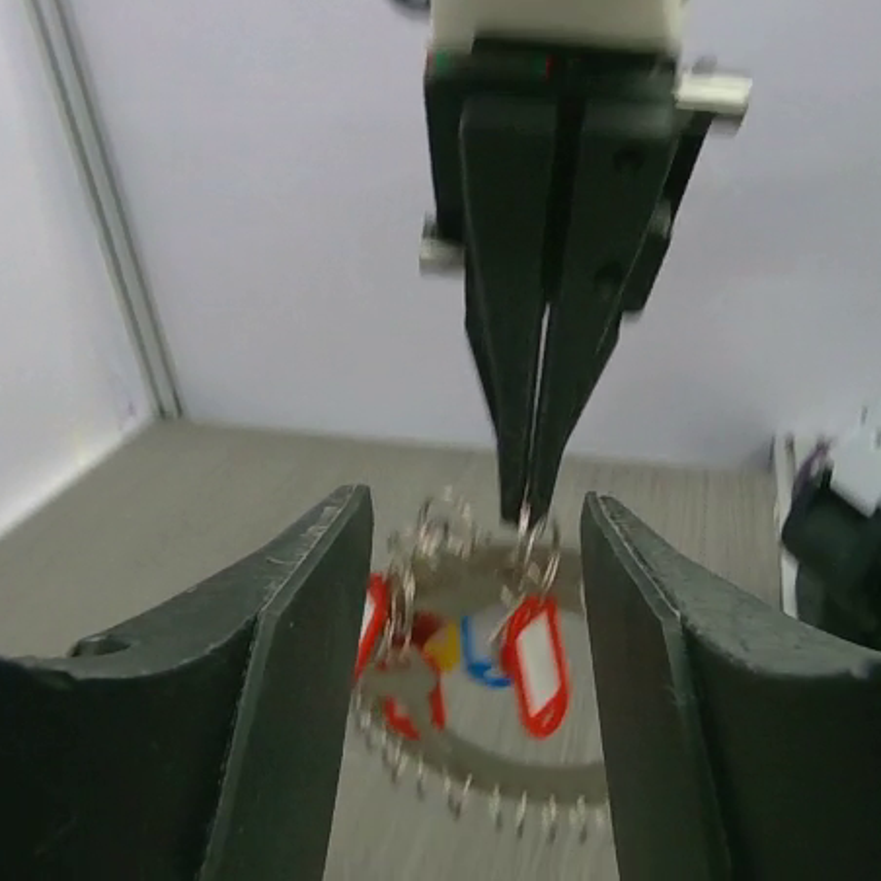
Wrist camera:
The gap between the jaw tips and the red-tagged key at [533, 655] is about 9 cm.
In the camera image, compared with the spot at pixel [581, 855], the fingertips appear higher.
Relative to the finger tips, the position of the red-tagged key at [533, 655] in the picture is lower.
